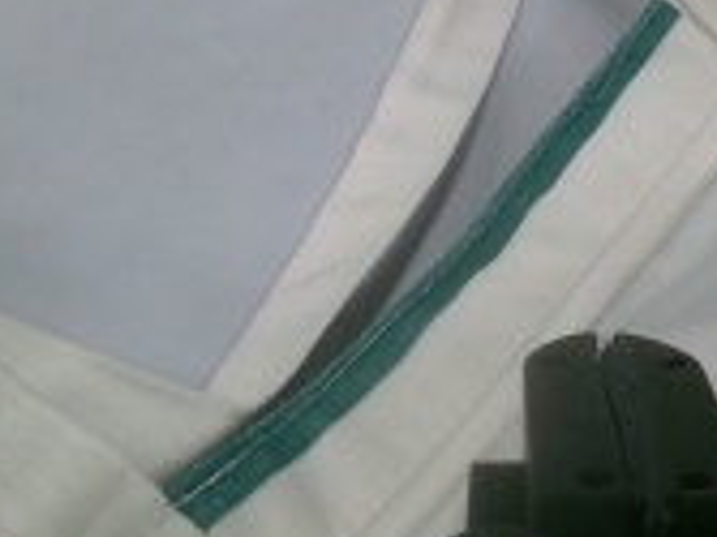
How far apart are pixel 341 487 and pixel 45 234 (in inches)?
3.70

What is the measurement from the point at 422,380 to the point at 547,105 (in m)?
0.100

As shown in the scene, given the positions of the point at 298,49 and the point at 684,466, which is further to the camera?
the point at 298,49

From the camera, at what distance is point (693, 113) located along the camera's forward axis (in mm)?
200

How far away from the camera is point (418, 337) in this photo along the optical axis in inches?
6.72

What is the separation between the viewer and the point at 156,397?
0.178 meters

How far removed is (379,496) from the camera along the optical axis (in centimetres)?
15.2

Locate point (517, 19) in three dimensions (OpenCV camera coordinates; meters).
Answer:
(0.043, -0.066, 0.252)

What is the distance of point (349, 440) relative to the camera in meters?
0.155

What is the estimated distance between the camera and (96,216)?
212 millimetres

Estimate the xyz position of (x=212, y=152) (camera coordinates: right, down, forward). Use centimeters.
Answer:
(-3.2, -2.6, 22.3)

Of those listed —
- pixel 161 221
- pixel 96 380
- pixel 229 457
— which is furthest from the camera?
pixel 161 221

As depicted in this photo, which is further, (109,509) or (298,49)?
(298,49)

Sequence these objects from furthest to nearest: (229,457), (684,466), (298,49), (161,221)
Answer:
(298,49) → (161,221) → (229,457) → (684,466)

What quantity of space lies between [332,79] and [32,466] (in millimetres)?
137

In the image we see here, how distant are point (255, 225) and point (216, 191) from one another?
12mm

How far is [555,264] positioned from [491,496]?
3.99 inches

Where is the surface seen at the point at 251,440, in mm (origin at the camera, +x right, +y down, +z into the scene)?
(-16, 27, 147)

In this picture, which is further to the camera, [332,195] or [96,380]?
[332,195]

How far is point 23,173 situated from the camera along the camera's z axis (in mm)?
217

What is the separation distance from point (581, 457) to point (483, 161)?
0.486 ft

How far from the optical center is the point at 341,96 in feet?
0.774

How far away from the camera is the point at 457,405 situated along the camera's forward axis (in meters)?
0.165
